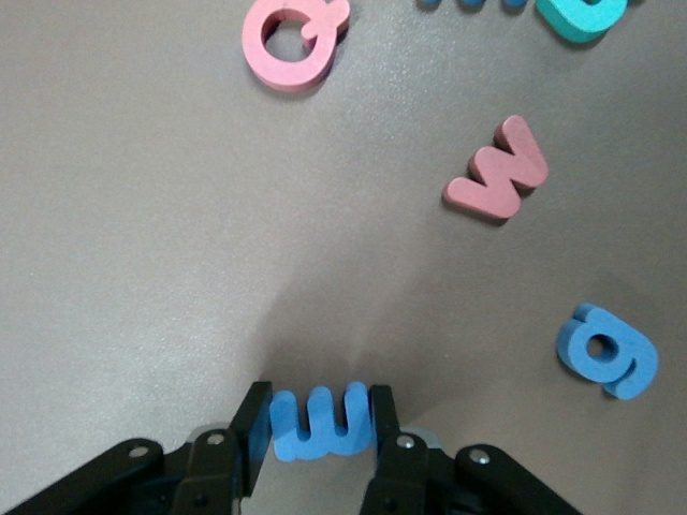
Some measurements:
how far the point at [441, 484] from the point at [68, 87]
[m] The distance is about 0.180 m.
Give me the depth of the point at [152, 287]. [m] 0.155 m, roughly.
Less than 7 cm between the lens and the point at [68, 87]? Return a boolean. False
